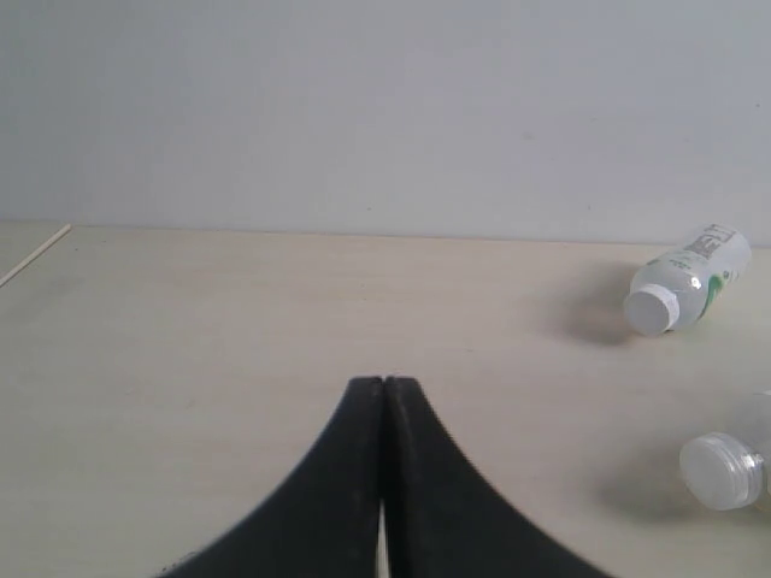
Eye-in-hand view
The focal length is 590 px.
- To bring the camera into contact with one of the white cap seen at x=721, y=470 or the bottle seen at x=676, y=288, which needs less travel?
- The white cap.
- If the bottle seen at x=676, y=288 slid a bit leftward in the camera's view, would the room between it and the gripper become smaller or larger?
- Smaller.
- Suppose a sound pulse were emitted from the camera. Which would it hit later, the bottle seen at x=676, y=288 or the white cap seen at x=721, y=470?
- The bottle.
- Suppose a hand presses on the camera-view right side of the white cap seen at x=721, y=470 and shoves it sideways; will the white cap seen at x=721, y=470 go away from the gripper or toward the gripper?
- Toward the gripper.
